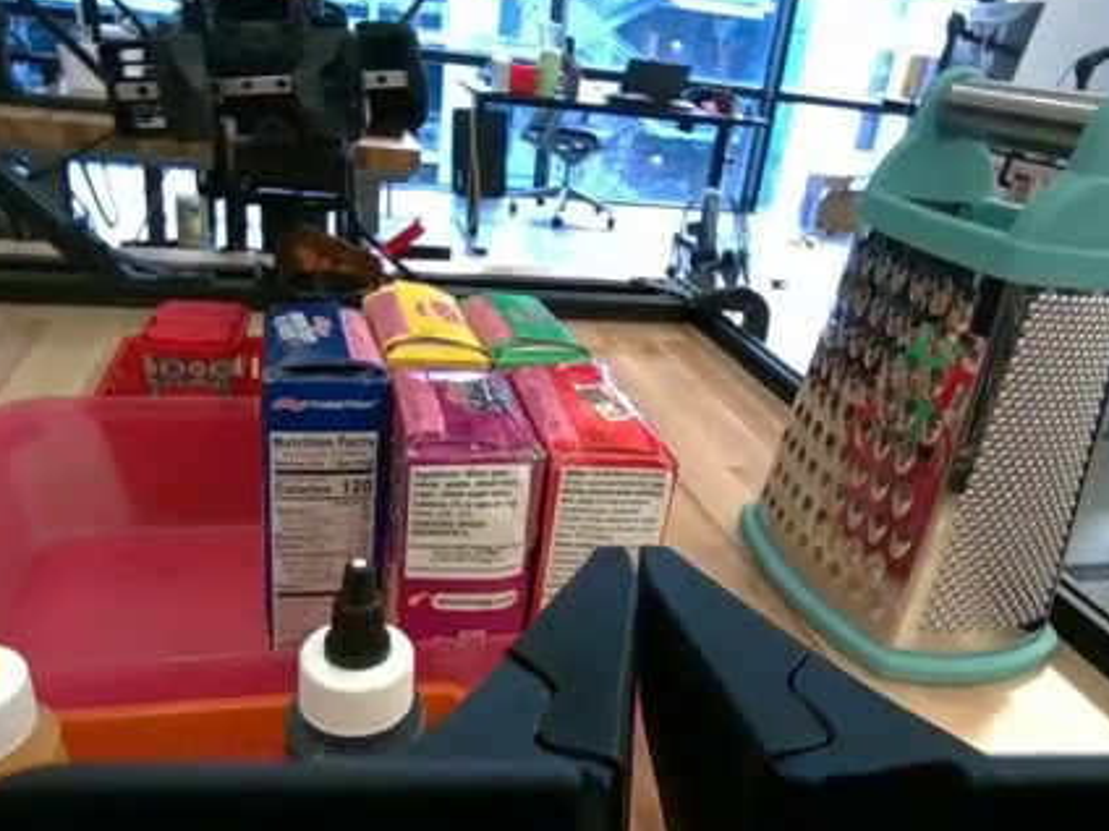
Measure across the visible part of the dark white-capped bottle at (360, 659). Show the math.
Actual size ≈ 2.5 cm
Opposite edges: (299, 659), (411, 659)
Size in pixels = 411 - 299 = 112 px
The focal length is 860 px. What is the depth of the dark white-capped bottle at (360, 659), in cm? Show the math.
Distance from the camera = focal length * actual size / size in pixels = 860 * 2.5 / 112 = 19.2 cm
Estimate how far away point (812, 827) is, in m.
0.052
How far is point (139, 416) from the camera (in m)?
0.387
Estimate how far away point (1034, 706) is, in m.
0.369
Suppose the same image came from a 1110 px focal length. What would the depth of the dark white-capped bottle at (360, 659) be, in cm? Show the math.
Distance from the camera = focal length * actual size / size in pixels = 1110 * 2.5 / 112 = 24.8 cm
